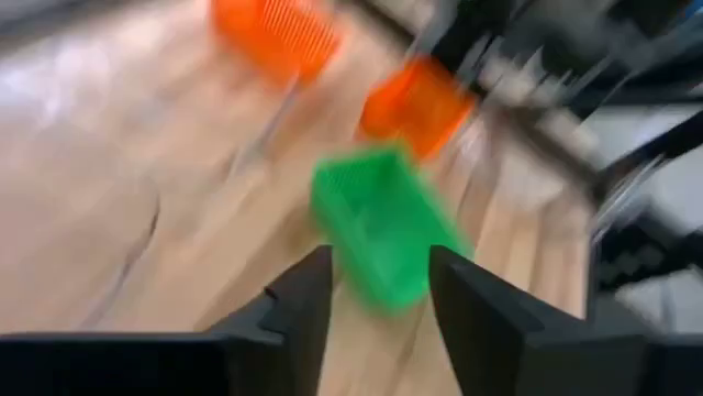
[request] What would you say the width of the green basket at pixel (381,219) is in centimeters?
[reply] 12.2
[request] Estimate the camera's range to the green basket at pixel (381,219). Answer in centimeters.
[reply] 43.6
